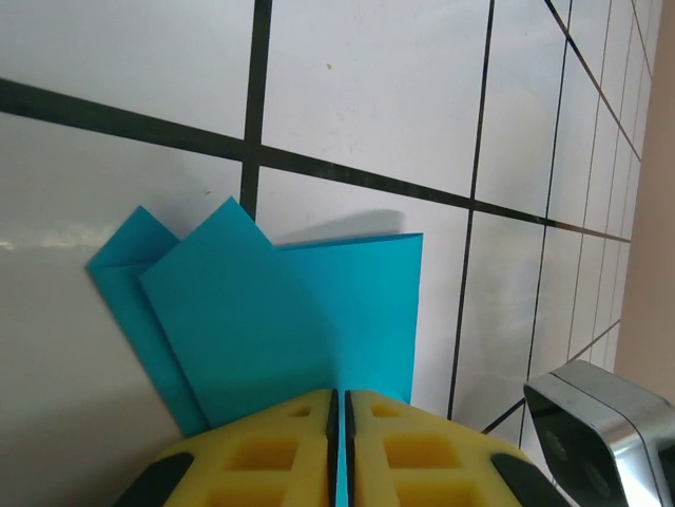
Operator: how far do I still have to push forward to be even with the tile at (378, 97)
Robot: 4.3 cm
Operator: how to center the jaws on the tile at (378, 97)? left or right, up or down, how much
Robot: right: 0.9 cm, up: 6.1 cm
